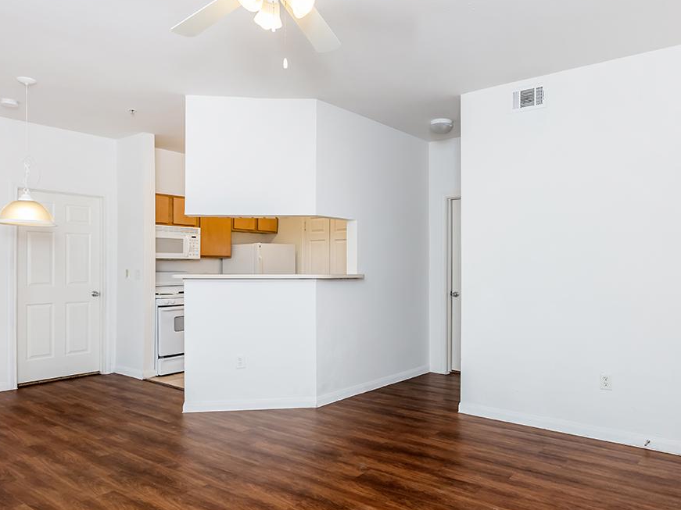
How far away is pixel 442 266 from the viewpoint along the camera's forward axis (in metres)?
5.87

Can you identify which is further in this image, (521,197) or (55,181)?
(55,181)

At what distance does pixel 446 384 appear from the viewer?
208 inches

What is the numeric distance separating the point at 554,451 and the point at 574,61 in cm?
271

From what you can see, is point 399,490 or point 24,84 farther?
point 24,84

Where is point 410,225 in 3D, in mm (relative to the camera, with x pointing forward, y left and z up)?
(5656, -765, 323)

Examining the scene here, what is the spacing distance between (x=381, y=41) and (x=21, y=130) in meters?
3.96

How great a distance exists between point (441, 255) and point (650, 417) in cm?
285

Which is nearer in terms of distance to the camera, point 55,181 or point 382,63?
point 382,63

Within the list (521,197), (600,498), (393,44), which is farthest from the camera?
(521,197)

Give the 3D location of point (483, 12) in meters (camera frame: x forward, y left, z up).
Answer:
(3.02, -0.83, 1.40)

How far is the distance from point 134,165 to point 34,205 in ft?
4.97

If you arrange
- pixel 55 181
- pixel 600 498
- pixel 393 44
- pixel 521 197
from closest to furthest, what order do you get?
pixel 600 498
pixel 393 44
pixel 521 197
pixel 55 181

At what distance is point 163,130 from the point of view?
5.47 meters

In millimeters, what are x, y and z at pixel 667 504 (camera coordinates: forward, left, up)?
(2577, -1670, -1279)

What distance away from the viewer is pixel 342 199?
479 centimetres

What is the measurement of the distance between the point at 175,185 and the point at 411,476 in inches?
179

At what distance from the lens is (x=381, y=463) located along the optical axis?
312cm

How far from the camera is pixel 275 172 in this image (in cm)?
453

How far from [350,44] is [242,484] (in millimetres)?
2804

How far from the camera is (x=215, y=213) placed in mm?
4464

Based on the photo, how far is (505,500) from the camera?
8.58 ft

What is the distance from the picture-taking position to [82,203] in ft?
18.8
